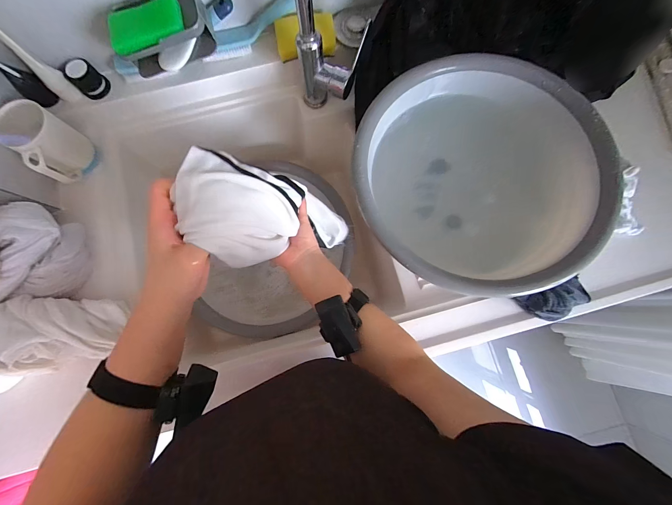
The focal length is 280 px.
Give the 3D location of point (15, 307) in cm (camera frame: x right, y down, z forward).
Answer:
(-46.2, 7.9, 40.8)

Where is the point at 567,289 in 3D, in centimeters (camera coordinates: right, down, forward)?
(36.0, 5.8, 44.0)

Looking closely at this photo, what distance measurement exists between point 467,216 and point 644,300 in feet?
2.765

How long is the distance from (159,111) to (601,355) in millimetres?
1629

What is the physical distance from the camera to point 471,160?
499mm

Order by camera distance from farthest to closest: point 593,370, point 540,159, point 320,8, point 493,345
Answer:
1. point 493,345
2. point 593,370
3. point 320,8
4. point 540,159

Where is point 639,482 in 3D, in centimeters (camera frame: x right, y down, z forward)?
(18.6, 14.1, 17.3)

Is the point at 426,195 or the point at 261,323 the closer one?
the point at 426,195

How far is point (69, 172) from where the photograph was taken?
48.7 cm

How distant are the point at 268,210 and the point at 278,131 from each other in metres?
0.388

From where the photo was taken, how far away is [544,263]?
38.9 centimetres

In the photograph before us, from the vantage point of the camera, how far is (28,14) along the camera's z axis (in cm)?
41.4

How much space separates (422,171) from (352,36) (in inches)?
10.83

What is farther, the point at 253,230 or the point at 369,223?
the point at 369,223

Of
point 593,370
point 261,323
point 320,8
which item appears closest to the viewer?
point 320,8

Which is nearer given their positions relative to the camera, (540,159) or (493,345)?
(540,159)

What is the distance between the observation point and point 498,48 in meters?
0.484

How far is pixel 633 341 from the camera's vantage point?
944 mm

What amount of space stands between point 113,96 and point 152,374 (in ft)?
1.718

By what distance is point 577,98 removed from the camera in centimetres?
42.9

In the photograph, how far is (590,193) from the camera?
1.356 feet

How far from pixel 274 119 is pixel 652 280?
963 millimetres

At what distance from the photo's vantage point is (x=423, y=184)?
0.518 m
